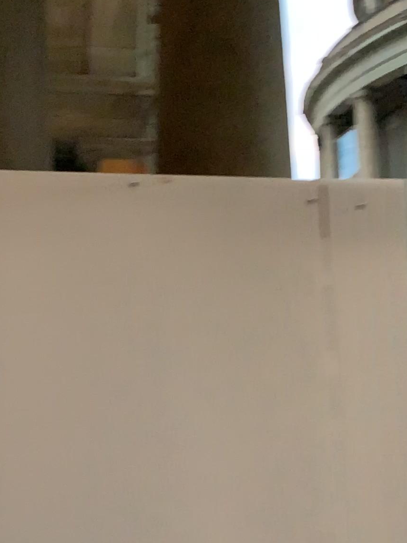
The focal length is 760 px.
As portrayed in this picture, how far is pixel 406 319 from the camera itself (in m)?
1.79

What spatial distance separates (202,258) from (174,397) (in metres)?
0.31

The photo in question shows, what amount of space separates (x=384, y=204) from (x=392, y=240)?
9 cm

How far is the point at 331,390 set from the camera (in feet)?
5.66

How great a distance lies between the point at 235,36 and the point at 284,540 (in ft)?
3.99

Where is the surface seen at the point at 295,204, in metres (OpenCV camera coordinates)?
(0.21, -0.15, 1.76)

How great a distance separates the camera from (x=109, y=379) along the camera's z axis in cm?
163

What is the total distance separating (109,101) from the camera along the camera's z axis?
489cm

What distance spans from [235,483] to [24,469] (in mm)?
449

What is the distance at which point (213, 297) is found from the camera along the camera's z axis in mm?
1698

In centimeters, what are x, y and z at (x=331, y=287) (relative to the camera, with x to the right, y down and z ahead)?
(29, 4, 176)

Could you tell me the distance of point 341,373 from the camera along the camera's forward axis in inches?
68.4

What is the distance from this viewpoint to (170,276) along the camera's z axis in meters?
1.68

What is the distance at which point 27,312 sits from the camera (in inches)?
63.2

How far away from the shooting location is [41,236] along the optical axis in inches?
64.2

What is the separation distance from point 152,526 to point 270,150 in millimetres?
941

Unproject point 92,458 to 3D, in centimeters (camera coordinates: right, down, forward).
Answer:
(-23, 39, 160)
